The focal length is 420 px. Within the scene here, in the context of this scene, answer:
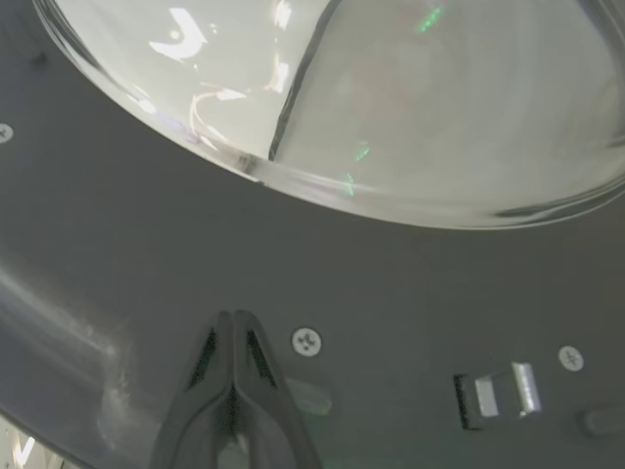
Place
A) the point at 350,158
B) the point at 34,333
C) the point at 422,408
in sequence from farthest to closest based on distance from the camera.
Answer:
the point at 350,158 > the point at 422,408 > the point at 34,333

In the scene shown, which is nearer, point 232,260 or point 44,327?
point 44,327

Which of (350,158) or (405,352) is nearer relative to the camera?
(405,352)

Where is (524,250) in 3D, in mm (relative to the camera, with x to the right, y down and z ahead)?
(69, 6, 157)

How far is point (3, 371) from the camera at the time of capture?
8.7cm

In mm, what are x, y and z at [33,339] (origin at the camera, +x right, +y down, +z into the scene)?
(-67, 26, 89)

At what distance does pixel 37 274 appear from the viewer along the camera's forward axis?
92mm

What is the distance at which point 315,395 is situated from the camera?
0.343 ft

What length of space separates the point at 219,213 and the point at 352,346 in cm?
5.2

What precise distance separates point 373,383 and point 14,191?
0.108 metres

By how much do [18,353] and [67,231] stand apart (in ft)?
0.109

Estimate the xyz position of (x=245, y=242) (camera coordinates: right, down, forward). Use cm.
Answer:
(-1.9, 0.2, 11.8)

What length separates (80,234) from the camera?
0.100 meters

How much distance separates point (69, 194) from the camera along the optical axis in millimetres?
105

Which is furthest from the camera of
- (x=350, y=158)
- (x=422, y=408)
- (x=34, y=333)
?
(x=350, y=158)

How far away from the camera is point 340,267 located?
0.125 metres

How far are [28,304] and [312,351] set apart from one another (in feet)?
0.238

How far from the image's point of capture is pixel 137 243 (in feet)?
0.346

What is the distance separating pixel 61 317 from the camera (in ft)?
0.296

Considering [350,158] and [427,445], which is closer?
[427,445]

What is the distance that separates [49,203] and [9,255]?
18 mm

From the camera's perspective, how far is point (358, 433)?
0.105m

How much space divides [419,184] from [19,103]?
133 millimetres
